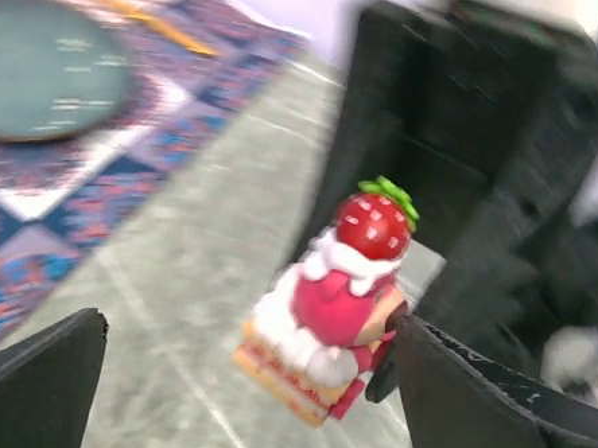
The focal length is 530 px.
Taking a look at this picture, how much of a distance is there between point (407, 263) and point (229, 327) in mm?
209

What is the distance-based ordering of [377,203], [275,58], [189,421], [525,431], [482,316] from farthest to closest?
1. [275,58]
2. [189,421]
3. [482,316]
4. [377,203]
5. [525,431]

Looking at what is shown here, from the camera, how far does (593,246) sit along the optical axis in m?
0.43

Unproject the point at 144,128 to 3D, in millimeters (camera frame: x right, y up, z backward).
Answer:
(-156, 96, -533)

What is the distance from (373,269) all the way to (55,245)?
1.162 ft

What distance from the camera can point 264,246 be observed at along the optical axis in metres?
0.50

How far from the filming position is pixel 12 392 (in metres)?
0.09

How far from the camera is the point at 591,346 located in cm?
55.2

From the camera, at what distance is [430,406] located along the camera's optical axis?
116 mm

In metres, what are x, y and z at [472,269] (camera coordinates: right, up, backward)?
(0.055, -0.015, -0.170)

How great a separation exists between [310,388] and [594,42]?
0.14 meters

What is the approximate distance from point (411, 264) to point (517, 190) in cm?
38.9

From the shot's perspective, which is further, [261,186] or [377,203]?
[261,186]

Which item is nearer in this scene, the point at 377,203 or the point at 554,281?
the point at 377,203

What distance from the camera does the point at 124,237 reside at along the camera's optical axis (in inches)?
17.79

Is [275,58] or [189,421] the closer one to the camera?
[189,421]

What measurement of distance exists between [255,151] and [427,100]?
38.4 cm

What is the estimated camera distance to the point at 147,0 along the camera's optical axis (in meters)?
0.66

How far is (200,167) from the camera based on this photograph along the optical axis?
0.53 meters

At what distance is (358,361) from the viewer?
6.12 inches

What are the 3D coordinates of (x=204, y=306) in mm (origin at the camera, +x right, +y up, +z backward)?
(-80, -69, -439)

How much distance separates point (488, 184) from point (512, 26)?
5.5 centimetres

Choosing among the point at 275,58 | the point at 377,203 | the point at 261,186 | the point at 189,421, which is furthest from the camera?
the point at 275,58
